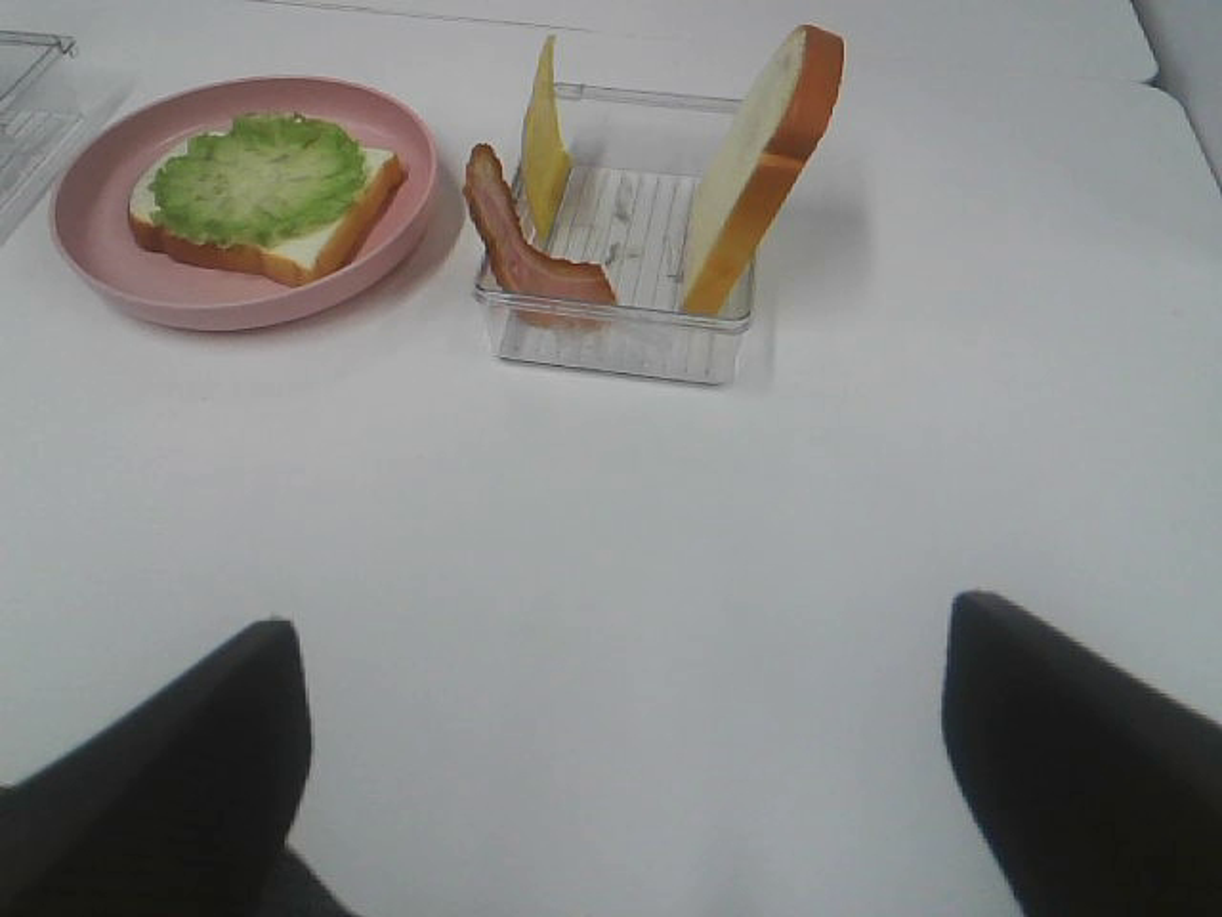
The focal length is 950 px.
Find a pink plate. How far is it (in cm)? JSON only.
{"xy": [163, 291], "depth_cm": 50.3}
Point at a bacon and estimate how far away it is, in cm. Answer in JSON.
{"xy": [527, 272], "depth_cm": 46.6}
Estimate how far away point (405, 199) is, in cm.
54.9
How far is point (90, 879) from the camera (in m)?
0.073
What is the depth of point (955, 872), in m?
0.329
